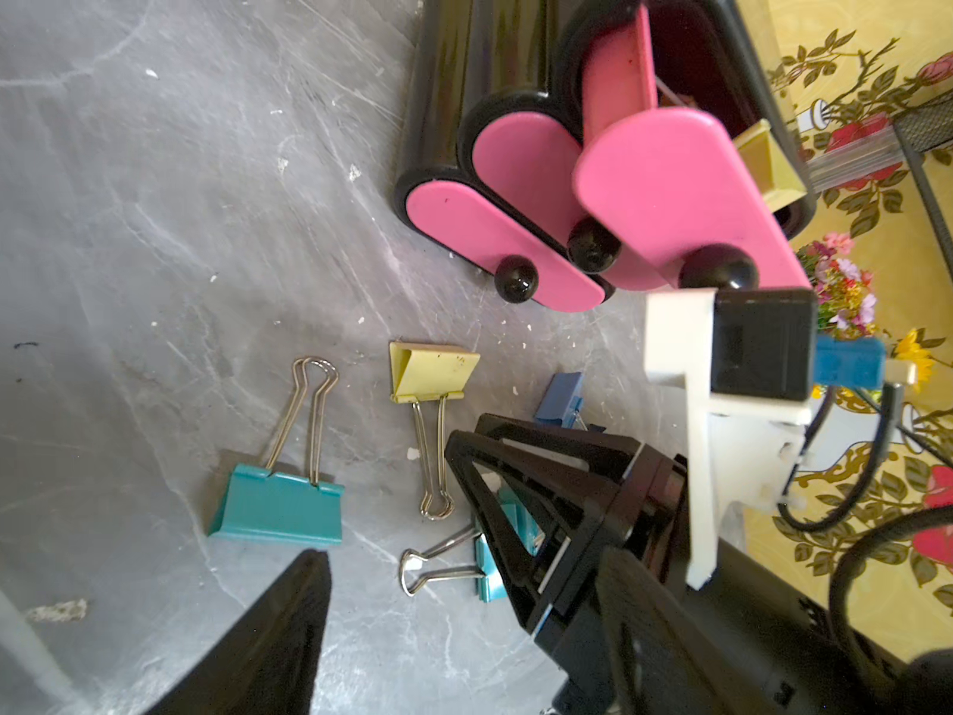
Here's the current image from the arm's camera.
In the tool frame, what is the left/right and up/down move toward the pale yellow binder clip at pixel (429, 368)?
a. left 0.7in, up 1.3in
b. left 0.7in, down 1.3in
b.
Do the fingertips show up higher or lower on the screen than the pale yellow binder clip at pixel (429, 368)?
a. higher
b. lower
b.
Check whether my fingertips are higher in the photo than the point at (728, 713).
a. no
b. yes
b.
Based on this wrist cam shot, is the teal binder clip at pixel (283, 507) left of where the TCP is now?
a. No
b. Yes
b.
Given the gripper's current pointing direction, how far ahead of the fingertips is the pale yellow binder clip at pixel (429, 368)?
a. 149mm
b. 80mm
a.
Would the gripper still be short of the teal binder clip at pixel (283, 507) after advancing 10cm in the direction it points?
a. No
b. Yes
a.
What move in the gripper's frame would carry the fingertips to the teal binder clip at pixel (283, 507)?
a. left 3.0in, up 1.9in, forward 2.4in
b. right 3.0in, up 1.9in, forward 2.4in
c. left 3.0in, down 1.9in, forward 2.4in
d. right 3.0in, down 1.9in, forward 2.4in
c.
